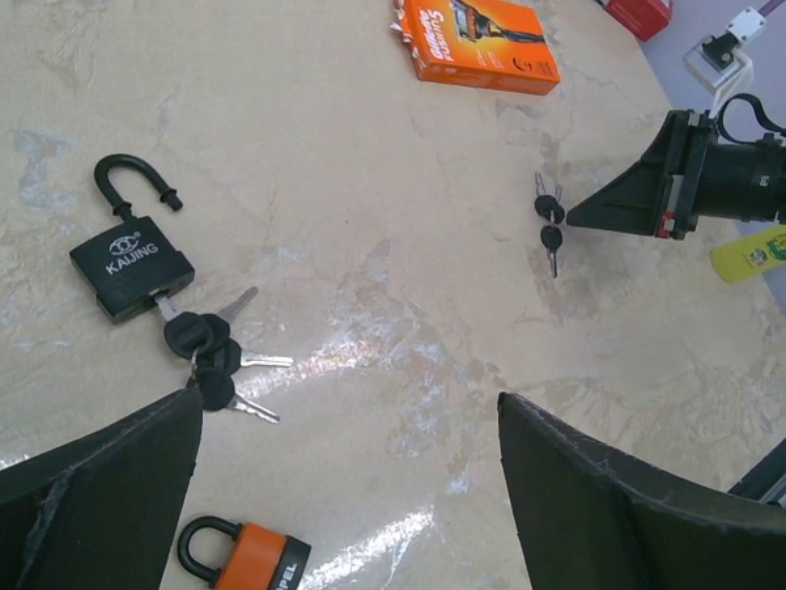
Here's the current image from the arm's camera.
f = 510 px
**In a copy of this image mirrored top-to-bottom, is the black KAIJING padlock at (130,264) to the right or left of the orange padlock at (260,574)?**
Left.

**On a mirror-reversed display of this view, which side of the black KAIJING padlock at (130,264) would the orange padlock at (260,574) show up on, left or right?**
Left.

